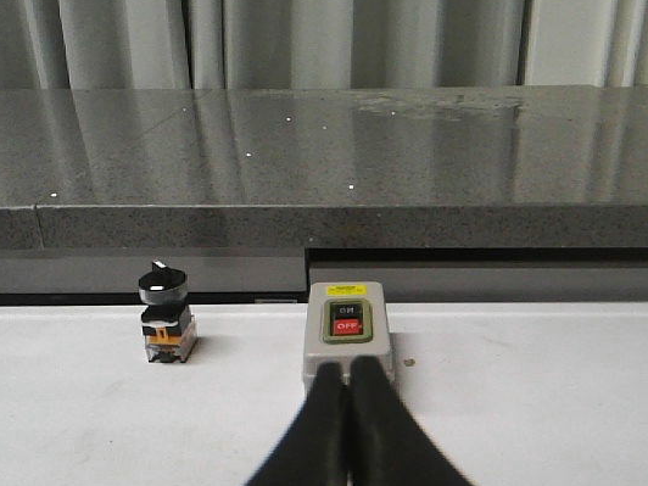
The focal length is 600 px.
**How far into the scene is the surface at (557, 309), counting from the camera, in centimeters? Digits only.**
52.5

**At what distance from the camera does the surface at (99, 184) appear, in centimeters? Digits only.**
56.5

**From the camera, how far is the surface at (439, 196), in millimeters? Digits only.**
522

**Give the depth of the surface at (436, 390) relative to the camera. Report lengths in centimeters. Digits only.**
42.5

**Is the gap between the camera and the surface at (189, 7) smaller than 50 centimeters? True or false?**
false

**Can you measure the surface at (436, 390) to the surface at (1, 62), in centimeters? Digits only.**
104.8

